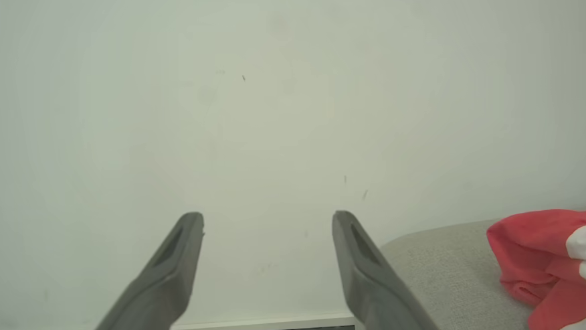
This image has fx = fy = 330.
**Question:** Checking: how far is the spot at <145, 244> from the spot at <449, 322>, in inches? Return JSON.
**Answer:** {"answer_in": 23.5}

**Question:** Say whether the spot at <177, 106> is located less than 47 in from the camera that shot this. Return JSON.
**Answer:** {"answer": true}

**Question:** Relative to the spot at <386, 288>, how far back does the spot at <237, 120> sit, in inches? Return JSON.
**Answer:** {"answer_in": 19.9}

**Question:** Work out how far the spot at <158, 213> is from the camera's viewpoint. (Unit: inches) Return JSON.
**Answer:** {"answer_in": 25.6}

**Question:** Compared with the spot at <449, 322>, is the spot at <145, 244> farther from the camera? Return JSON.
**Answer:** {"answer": true}

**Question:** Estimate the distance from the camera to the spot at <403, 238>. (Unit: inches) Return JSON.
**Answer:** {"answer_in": 18.8}

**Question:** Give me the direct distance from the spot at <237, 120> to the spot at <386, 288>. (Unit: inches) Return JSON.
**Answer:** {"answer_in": 20.9}

